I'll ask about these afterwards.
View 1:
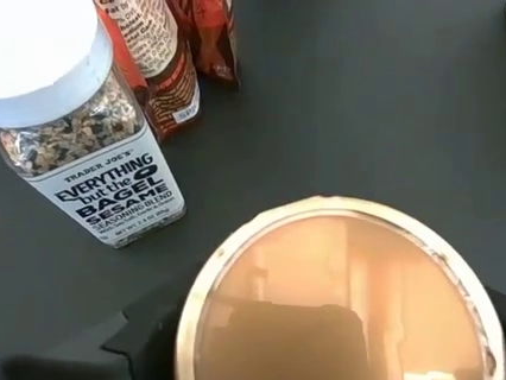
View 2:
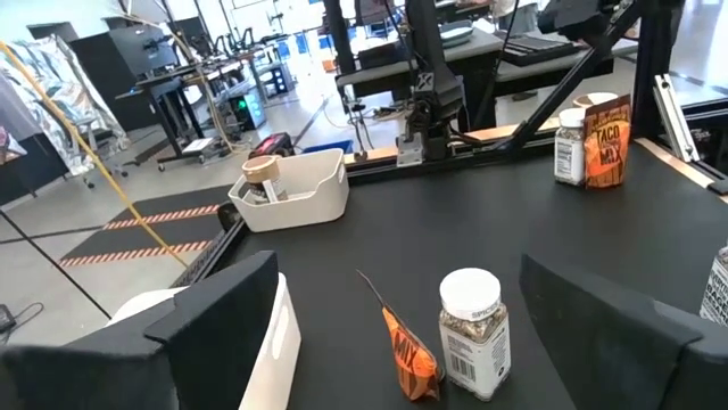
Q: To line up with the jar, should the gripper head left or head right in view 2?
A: right
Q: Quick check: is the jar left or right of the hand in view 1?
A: left
